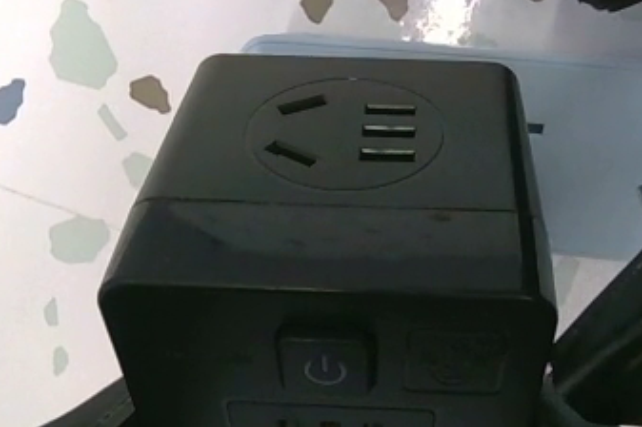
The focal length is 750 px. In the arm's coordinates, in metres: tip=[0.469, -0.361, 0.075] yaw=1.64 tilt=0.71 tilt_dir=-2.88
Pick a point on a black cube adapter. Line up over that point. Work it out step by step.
Black cube adapter: at (326, 292)
Going straight down, the gripper lands at: (342, 365)
Error right in the picture ≈ 0.010 m, ignoring height (the point only appears left of the landing spot because of the viewpoint)
Error up in the picture ≈ 0.027 m
Picture right, in the arm's axes = (cos(yaw), sin(yaw)) = (cos(1.64), sin(1.64)) = (-0.069, 0.998)
Picture up, in the arm's axes = (-sin(yaw), cos(yaw)) = (-0.998, -0.069)
Move = error right * picture right + error up * picture up = 0.010 * (-0.069, 0.998) + 0.027 * (-0.998, -0.069) = (-0.028, 0.008) m
Target = tip + move = (0.469, -0.361) + (-0.028, 0.008) = (0.441, -0.353) m
Distance to move = sqrt((-0.028)^2 + 0.008^2) = 0.029 m
Lined up to begin with (within 0.02 m)? 0.029 >= 0.02, so no
